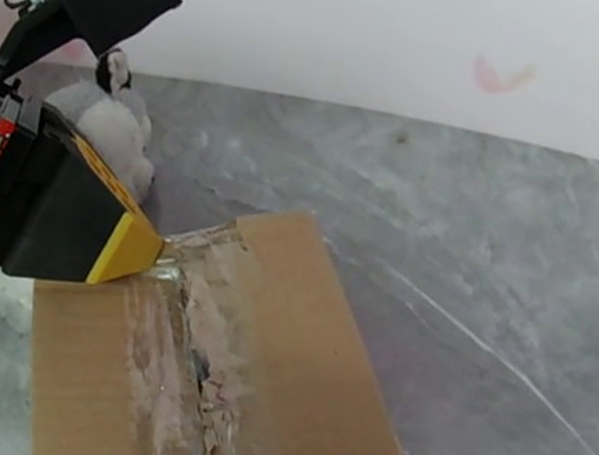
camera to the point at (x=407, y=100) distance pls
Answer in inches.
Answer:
23.6 in
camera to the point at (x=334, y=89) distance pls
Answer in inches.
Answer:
23.9 in
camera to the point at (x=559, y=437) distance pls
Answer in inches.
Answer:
14.5 in
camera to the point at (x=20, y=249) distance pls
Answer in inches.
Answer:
8.3 in
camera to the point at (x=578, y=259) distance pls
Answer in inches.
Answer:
19.3 in
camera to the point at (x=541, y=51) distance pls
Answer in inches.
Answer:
20.7 in
